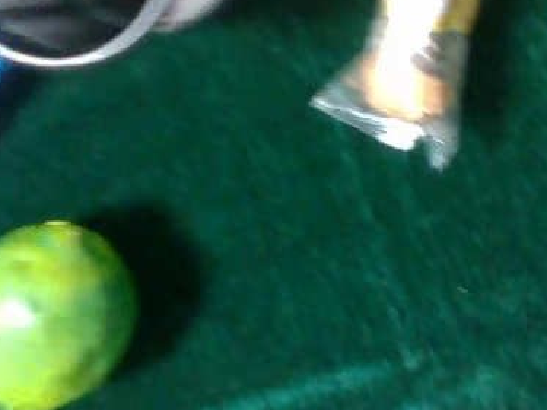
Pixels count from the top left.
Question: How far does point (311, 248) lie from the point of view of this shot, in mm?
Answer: approximately 361 mm

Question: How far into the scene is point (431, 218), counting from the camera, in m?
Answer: approximately 0.344 m

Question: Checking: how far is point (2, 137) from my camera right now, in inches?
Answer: approximately 15.0 in

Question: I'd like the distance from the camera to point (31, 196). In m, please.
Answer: approximately 0.386 m

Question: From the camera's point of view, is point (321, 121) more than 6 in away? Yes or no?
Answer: yes

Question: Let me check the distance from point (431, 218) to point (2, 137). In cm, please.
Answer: approximately 18.5 cm

